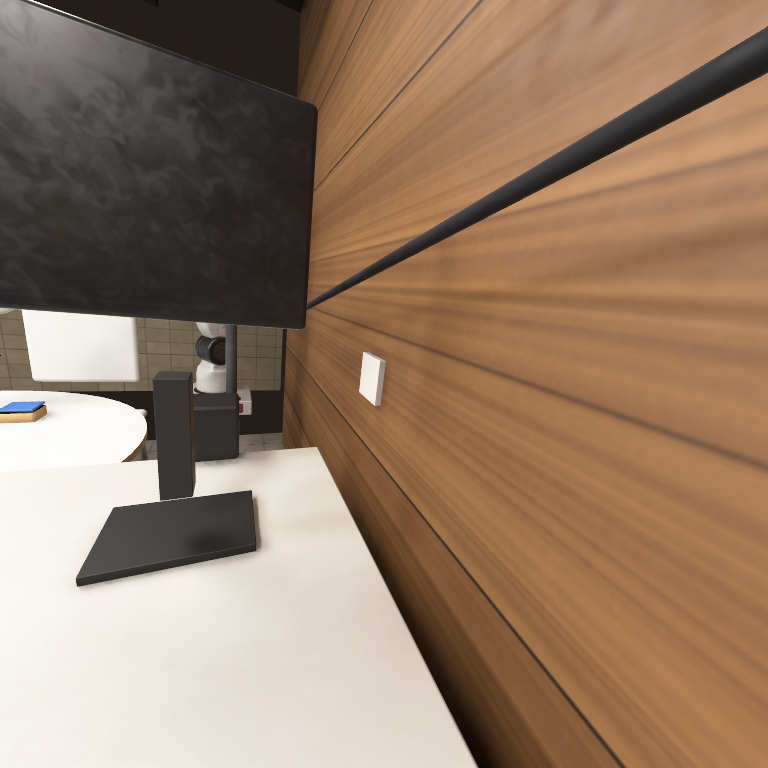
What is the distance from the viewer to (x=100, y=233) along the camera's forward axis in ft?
1.437

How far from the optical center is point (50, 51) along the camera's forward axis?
1.237 feet

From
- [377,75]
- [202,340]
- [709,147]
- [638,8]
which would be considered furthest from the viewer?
[202,340]

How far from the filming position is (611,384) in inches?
14.10

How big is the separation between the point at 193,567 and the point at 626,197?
0.814 meters

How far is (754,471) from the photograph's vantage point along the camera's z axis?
0.852 ft

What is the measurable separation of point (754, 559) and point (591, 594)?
0.167 metres

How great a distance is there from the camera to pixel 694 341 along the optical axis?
29.4 centimetres

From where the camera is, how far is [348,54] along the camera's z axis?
1188mm

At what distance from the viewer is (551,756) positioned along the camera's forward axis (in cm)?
42.4

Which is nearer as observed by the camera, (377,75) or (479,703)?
(479,703)

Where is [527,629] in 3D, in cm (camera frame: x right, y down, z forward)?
(20.4, 34.9, 45.9)

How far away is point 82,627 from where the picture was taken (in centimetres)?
44.8

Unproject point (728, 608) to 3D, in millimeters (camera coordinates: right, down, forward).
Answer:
(291, 190, 273)

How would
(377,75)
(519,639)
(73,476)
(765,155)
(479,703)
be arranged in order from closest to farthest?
(765,155)
(519,639)
(479,703)
(73,476)
(377,75)

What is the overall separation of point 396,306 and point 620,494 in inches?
24.42

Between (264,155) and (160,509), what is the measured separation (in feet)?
2.251

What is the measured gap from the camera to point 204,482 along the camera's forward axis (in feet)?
2.615

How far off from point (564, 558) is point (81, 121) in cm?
81.6

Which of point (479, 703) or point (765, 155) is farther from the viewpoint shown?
point (479, 703)

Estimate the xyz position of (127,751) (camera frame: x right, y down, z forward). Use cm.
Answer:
(-26.8, 38.5, 33.8)

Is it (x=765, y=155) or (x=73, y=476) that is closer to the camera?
(x=765, y=155)

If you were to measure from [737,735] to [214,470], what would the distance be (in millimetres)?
945
